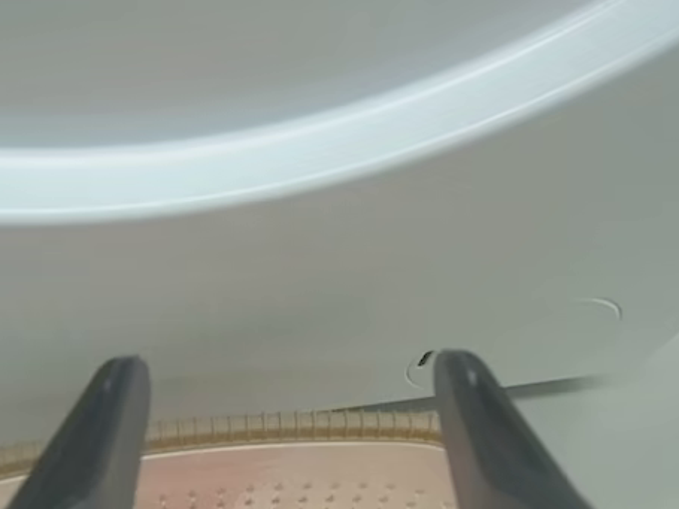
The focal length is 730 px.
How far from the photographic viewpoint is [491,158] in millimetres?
228

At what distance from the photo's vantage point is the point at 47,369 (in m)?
0.270

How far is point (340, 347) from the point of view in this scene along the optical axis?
12.46 inches

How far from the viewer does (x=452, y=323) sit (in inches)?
12.73

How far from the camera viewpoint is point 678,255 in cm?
32.1

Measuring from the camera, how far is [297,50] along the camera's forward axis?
19.6 centimetres

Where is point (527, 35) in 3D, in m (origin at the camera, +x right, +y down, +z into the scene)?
(0.051, -0.060, 0.207)

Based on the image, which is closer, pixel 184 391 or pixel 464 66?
pixel 464 66

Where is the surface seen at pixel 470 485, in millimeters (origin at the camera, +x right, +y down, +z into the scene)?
(15, 27, 84)

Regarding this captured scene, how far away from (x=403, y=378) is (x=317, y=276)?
12.4 cm

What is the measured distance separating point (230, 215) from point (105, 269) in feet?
0.150

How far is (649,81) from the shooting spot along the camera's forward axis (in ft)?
0.706

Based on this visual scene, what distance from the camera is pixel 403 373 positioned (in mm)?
358

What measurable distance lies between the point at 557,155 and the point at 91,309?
6.34 inches

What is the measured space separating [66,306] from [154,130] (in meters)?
0.075

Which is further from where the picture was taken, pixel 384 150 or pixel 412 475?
pixel 412 475

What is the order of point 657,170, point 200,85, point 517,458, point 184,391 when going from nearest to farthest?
point 517,458 → point 200,85 → point 657,170 → point 184,391

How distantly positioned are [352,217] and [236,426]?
0.291 ft

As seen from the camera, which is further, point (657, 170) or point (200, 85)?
point (657, 170)

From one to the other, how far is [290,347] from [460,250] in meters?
0.084

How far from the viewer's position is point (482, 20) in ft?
0.659

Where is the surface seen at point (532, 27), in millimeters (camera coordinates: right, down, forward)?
(52, -61, 205)

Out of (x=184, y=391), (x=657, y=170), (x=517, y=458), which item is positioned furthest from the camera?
(x=184, y=391)
